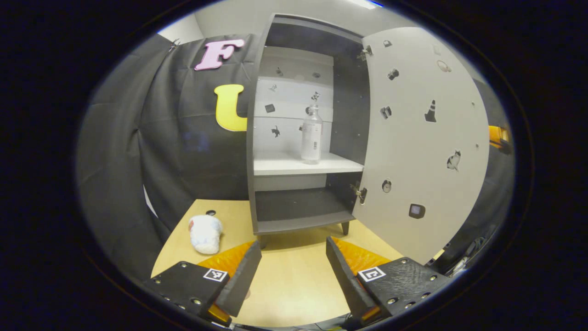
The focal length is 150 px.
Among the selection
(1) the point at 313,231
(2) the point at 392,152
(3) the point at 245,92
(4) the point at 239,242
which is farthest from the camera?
(3) the point at 245,92

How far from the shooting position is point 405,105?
24.8 cm

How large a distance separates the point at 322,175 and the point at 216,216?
1.942 ft

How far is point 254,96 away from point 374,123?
13.77 inches

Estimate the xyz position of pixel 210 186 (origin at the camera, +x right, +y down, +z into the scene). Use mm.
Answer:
(-480, 124, 750)

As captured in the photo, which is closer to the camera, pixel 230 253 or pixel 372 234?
pixel 230 253

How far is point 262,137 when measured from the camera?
60.6cm

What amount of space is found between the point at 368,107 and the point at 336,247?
467mm

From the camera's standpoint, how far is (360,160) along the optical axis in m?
0.472

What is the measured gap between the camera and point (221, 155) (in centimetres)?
72.4

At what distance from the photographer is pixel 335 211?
0.519 meters

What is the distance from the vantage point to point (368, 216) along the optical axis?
400mm

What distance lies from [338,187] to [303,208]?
195mm

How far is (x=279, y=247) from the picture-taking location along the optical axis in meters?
0.477

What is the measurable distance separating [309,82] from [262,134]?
1.162 ft

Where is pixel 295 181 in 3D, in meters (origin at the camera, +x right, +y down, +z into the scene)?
(0.011, 0.075, 0.699)

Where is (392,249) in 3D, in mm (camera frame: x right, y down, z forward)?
(411, 384, 414)

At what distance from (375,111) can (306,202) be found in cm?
46.3

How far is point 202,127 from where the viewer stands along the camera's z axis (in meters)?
0.648

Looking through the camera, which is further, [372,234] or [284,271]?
[372,234]

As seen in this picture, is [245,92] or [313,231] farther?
[245,92]

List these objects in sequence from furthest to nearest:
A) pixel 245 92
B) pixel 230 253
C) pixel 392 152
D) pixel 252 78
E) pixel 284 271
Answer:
1. pixel 245 92
2. pixel 284 271
3. pixel 392 152
4. pixel 252 78
5. pixel 230 253

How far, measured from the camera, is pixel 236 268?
8.5 centimetres
